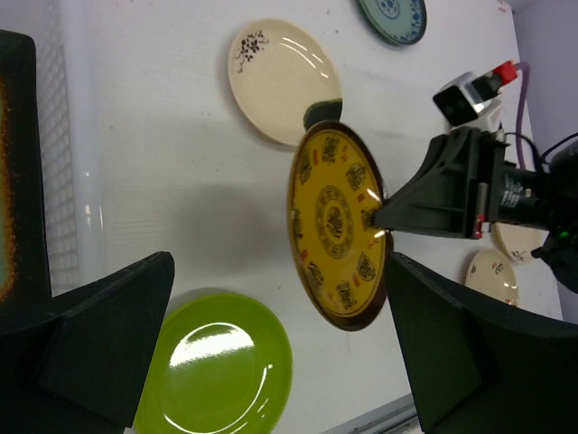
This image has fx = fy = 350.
(1) Where would you grab the plastic bin at pixel (68,163), its left or right side, to pull it out toward the nearest side edge of the image?
Solution: left
(2) If the robot kept only the left half of the image, would the part of the plastic bin at pixel (68,163) still be visible?
Solution: yes
